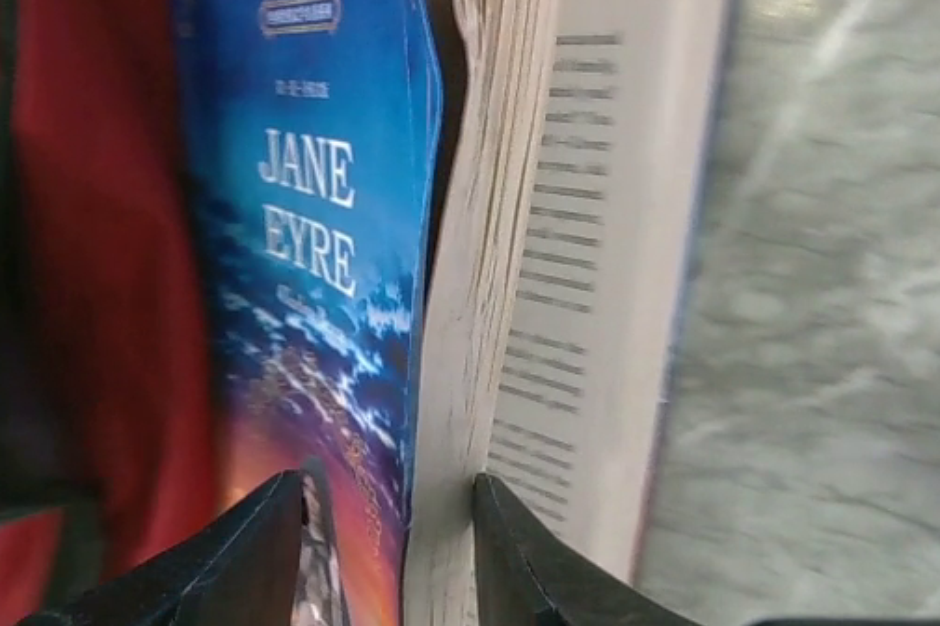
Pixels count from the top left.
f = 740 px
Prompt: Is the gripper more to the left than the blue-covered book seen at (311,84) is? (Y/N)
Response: N

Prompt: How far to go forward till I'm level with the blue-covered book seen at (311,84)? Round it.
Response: 0.07 m

